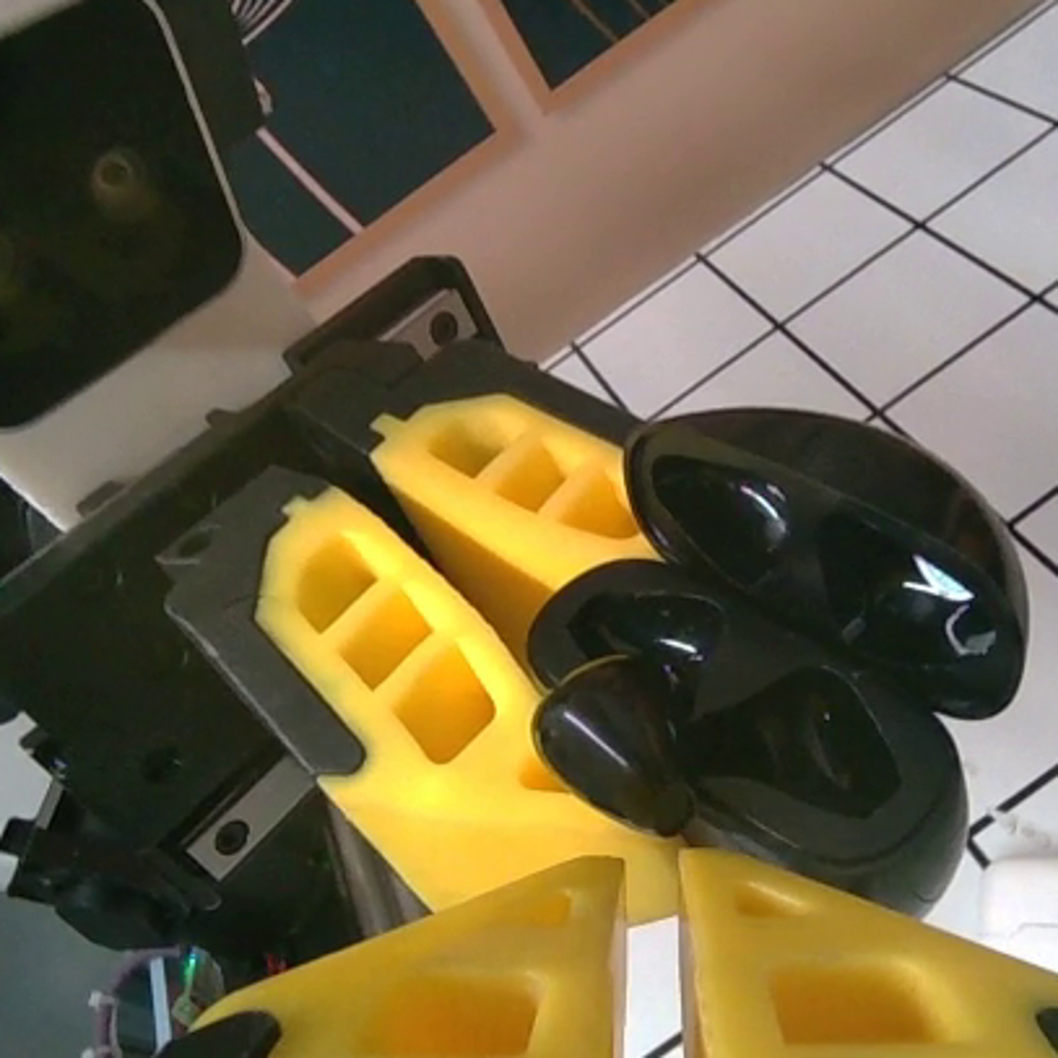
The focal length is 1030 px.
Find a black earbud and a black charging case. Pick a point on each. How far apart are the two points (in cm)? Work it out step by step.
Black earbud: pixel (627, 731), depth: about 8.7 cm
Black charging case: pixel (944, 791), depth: about 8.8 cm
Offset in the image plane: about 2.8 cm
Depth offset = 8.8 - 8.7 = 0.1 cm
Straight-line distance = sqrt(offset in the image plane^2 + depth offset^2) = sqrt(2.8^2 + 0.1^2) = 2.8 cm
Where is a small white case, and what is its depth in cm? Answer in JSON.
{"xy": [1054, 911], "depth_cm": 35.0}
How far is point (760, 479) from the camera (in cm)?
10.1
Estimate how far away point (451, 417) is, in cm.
13.9
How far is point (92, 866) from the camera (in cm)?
38.1
